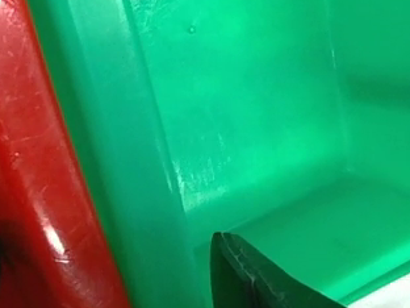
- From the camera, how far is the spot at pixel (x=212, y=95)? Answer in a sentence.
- I'd estimate 0.175 metres.
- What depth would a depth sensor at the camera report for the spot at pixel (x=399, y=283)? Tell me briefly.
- About 0.236 metres.
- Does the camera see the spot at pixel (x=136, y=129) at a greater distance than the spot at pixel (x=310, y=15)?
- nope
